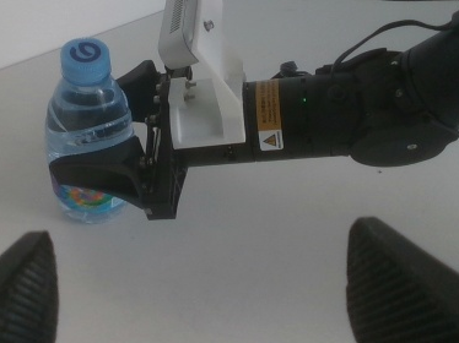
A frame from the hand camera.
Any idea how wide the blue cap is (centimetres)? Leave out the unit.
3.2
